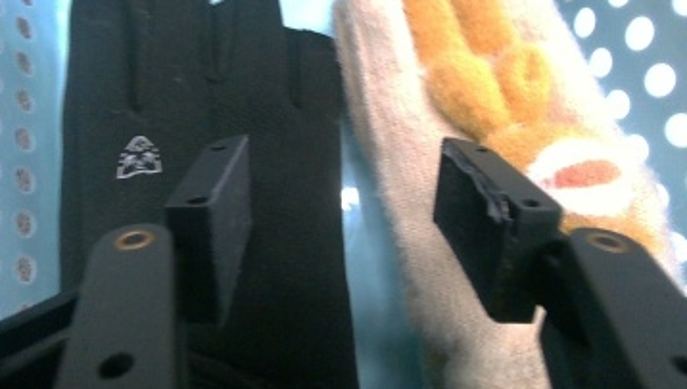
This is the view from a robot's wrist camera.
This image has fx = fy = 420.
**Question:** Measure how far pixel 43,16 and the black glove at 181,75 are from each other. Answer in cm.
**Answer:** 8

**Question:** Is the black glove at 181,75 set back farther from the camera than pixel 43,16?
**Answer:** no

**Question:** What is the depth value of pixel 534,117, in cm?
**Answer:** 12

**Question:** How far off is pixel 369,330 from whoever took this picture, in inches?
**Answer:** 6

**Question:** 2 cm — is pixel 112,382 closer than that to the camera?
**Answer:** no

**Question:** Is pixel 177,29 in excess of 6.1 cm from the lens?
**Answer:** yes

